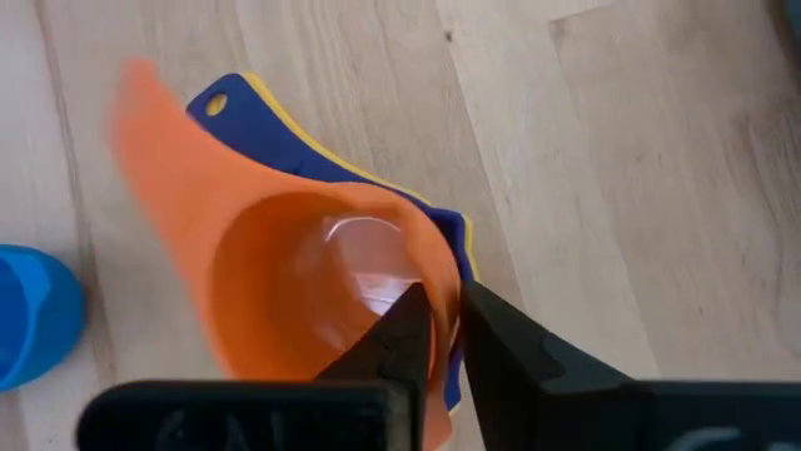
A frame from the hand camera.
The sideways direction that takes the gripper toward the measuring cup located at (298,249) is left.
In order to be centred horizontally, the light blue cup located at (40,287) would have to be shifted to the right.
